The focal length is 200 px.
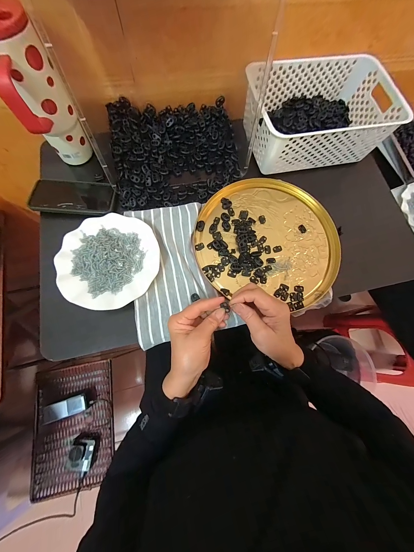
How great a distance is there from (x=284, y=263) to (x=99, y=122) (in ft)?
1.645

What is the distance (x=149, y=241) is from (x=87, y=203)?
0.289 meters

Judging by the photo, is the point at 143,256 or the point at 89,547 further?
the point at 143,256

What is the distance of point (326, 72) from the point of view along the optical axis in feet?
1.539

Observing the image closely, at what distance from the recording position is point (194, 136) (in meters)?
0.460

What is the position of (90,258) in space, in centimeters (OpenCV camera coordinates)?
(-22.1, -3.4, 38.3)

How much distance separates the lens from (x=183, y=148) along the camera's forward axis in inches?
18.05

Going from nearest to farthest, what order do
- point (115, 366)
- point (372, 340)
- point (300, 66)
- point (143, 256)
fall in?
1. point (143, 256)
2. point (300, 66)
3. point (115, 366)
4. point (372, 340)

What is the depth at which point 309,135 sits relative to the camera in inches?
15.16

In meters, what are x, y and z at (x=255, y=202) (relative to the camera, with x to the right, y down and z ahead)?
(0.107, -0.163, 0.451)

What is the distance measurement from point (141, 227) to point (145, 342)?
0.219 m

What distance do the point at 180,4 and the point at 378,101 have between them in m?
0.454

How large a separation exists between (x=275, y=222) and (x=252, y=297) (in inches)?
8.77

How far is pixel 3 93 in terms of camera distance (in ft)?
0.917

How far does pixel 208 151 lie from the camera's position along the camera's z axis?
18.20 inches

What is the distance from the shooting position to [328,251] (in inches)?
16.74

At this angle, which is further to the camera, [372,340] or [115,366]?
[372,340]

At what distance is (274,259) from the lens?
1.355ft

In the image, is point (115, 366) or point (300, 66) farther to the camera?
point (115, 366)

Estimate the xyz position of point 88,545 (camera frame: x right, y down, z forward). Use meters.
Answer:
(-0.138, 0.313, 0.234)

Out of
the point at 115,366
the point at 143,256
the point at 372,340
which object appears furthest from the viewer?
the point at 372,340

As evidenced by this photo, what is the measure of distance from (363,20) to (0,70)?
662 mm

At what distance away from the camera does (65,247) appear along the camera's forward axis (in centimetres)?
37.9
